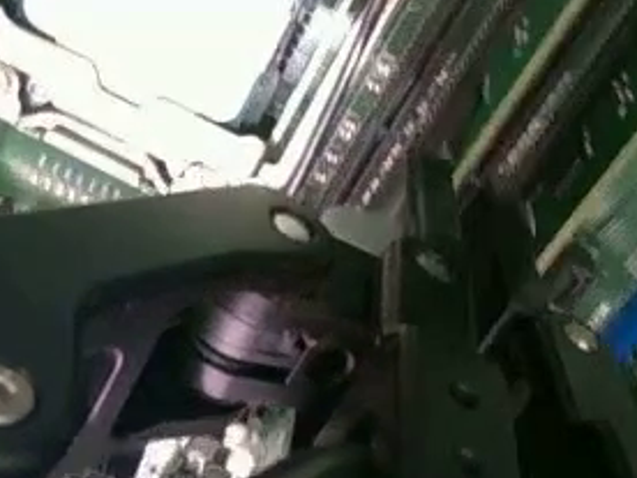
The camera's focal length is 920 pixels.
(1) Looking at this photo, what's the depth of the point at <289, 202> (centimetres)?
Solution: 12.1 centimetres
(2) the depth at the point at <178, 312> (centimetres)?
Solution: 10.7 centimetres
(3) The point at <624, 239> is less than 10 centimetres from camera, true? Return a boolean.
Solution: false
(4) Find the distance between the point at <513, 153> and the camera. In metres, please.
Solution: 0.176 metres
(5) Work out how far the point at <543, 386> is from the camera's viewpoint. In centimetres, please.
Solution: 11.2 centimetres
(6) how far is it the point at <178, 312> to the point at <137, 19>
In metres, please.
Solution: 0.079 metres
